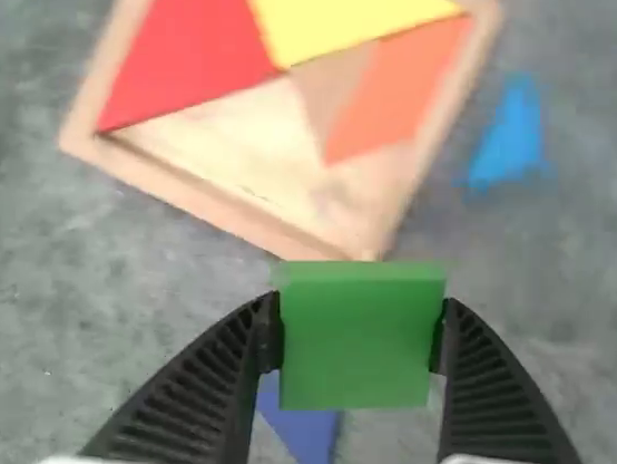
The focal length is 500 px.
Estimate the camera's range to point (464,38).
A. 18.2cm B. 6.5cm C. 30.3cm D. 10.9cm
A
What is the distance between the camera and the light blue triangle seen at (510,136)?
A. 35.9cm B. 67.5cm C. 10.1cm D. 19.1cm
D
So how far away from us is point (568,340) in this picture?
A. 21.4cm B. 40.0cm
A
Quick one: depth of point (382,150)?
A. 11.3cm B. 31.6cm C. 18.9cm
C
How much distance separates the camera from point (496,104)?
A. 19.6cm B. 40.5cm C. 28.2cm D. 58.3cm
A
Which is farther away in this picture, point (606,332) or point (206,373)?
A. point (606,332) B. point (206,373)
A
